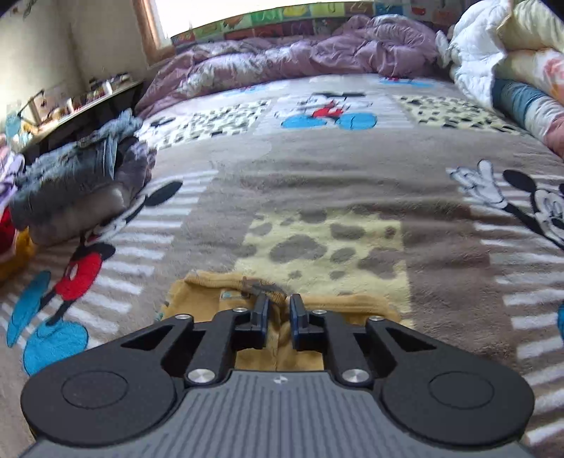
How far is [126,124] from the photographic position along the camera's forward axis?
338 mm

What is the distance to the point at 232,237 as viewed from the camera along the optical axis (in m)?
0.25

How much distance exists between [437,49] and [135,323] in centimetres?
132.8

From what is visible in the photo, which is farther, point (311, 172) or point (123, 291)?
point (311, 172)

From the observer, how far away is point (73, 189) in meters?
0.27

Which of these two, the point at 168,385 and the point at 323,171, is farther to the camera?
the point at 323,171

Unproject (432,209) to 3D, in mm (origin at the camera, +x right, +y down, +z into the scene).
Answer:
(152, -28, 227)

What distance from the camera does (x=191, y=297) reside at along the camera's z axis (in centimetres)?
18.5

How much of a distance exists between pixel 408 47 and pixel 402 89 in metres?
0.42

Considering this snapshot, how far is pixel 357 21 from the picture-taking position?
961 millimetres

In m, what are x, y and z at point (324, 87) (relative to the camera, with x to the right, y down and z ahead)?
(0.146, -0.482, 0.742)

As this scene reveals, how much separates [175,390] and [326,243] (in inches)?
7.40

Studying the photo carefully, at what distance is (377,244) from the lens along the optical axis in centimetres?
21.2

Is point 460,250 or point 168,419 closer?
point 168,419

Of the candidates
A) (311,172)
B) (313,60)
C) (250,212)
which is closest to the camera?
(250,212)

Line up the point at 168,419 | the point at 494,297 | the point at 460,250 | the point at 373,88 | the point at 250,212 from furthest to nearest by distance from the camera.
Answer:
the point at 373,88, the point at 250,212, the point at 460,250, the point at 494,297, the point at 168,419

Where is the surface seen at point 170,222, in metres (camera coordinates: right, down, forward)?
(-0.125, -0.017, 0.286)

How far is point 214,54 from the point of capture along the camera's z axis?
3.635ft

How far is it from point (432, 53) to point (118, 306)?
4.237 ft

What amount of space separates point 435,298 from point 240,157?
32.4cm

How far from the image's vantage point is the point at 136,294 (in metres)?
0.21

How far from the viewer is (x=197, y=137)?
0.54 meters

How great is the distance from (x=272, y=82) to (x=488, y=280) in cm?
108.8
